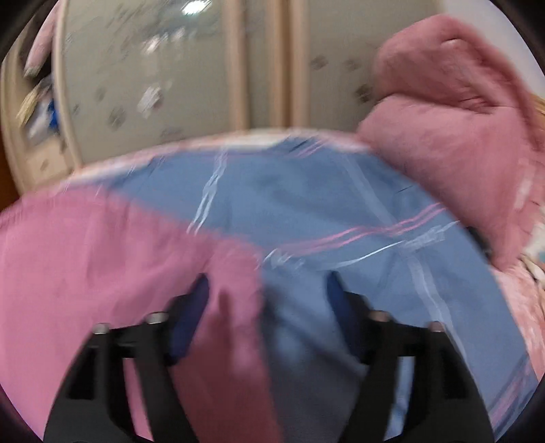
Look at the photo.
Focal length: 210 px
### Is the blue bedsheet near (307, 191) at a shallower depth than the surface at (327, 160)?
yes

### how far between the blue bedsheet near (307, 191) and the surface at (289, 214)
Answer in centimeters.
approximately 8.4 centimetres

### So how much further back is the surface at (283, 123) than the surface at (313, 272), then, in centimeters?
approximately 50.8 centimetres

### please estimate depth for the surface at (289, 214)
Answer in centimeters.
approximately 33.8 centimetres

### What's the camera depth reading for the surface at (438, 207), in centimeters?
approximately 28.4 centimetres

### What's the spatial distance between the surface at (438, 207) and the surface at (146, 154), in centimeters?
approximately 82.9 centimetres

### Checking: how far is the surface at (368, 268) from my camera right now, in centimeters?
approximately 24.2 centimetres

